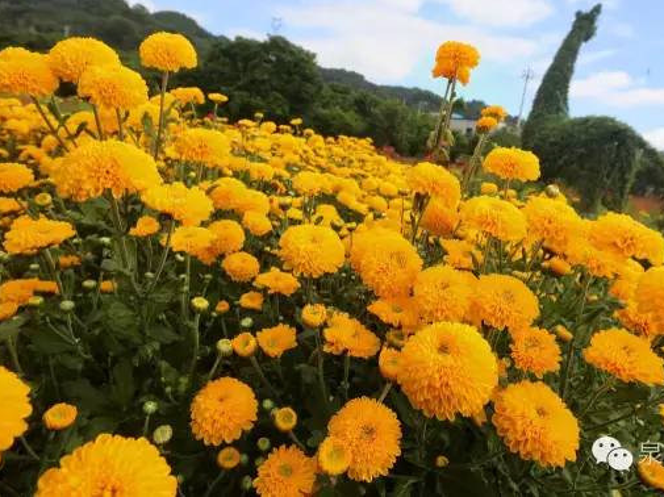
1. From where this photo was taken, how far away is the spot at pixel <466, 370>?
12.9 inches
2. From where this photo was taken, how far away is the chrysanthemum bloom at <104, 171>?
13.8 inches
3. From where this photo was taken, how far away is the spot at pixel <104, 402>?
13.9 inches
